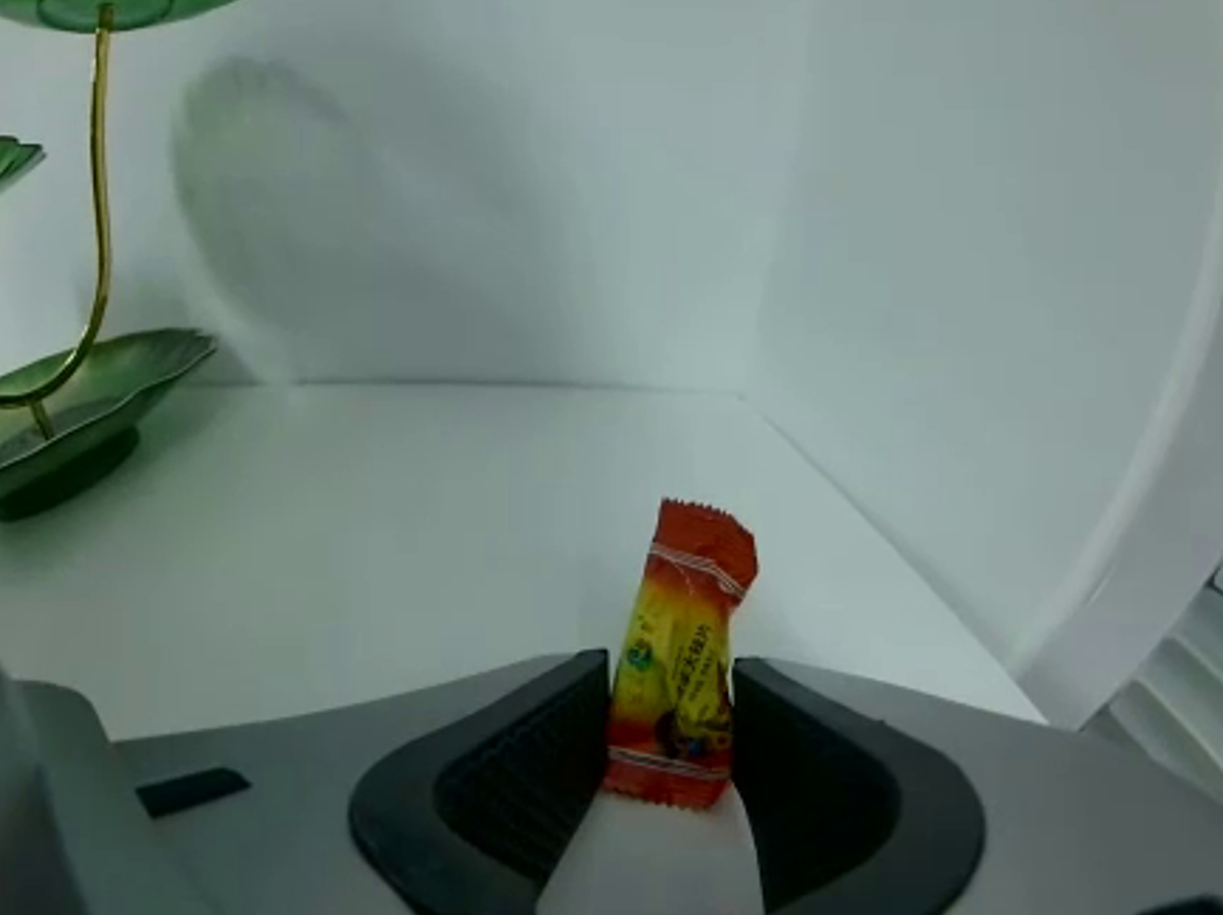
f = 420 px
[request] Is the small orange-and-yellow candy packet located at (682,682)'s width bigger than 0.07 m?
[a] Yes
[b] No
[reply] b
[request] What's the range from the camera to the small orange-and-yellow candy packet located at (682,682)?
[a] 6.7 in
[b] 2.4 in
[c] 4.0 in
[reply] c
